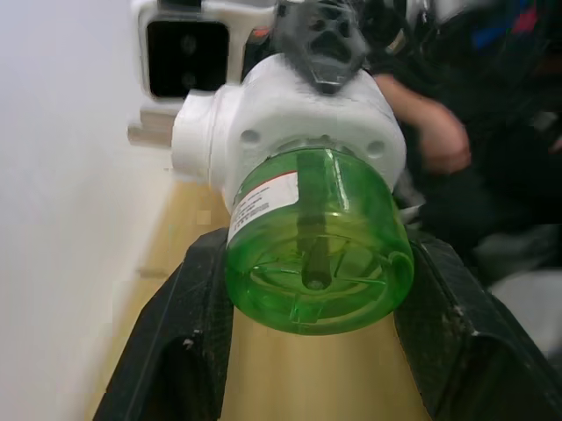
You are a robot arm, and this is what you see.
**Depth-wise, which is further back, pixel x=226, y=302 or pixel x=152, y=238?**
Pixel x=152, y=238

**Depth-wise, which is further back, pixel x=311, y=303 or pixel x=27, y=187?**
Pixel x=27, y=187

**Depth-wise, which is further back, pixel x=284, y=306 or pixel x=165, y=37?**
Pixel x=165, y=37

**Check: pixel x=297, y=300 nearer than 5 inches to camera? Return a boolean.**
True

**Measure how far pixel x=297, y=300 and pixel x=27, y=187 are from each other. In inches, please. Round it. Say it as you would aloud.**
Eleven inches

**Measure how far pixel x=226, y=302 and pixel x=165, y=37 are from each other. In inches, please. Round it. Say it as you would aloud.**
Five inches

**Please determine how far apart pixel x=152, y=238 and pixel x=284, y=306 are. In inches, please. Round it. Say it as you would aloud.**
Seventeen inches

